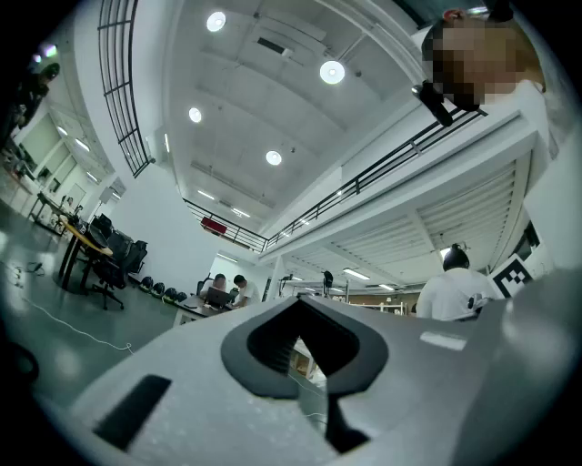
(1) Taking depth into account, what's the distance between pixel [355, 180] and pixel [399, 182]? Round it.
Solution: Looks like 129cm.
(2) distance from camera to pixel [355, 180]? Round it.
Solution: Looks like 269cm.
(3) Which is further into the scene, pixel [245, 212] or pixel [419, 235]?
Solution: Pixel [245, 212], by depth.
